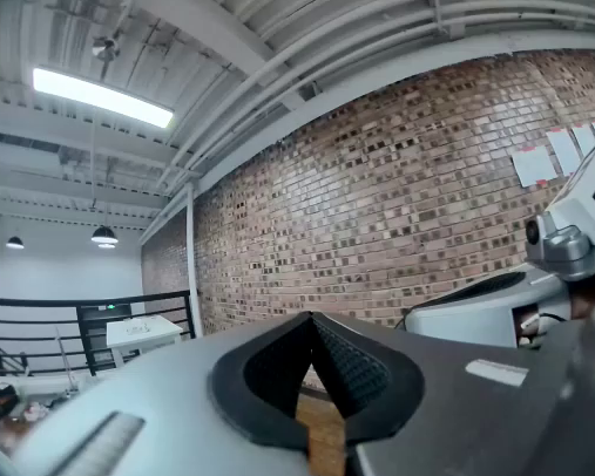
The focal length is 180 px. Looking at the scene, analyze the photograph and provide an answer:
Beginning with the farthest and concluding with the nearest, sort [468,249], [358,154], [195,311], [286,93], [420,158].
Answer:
[195,311]
[286,93]
[358,154]
[420,158]
[468,249]

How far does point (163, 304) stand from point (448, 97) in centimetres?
580.0

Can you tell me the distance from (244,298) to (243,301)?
0.160 feet

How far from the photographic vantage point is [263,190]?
1.71m

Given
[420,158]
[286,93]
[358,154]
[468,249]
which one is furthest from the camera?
[286,93]

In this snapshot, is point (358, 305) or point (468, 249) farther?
point (358, 305)

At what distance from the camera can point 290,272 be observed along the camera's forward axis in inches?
57.81

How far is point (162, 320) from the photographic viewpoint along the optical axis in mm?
1523

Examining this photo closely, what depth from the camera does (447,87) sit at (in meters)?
0.75

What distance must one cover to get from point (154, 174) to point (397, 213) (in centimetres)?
358.8

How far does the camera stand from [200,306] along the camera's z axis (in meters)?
2.45

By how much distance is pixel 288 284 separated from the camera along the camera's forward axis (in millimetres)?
1482

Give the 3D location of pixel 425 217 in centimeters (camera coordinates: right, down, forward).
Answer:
(75.9, -11.6, 90.2)

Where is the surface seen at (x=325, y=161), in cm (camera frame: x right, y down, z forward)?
(21.8, -60.7, 131.2)

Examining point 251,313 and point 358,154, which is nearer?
point 358,154

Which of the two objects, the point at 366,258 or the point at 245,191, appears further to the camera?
the point at 245,191

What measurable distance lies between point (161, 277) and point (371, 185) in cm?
487.7

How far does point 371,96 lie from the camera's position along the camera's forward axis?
3.567 feet

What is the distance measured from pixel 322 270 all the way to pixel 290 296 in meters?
0.38

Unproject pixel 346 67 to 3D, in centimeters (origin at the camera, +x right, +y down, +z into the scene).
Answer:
(48.5, -177.7, 134.4)

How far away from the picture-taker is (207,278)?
2.31 metres

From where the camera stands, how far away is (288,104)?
1.45 meters

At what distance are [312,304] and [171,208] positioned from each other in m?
3.57
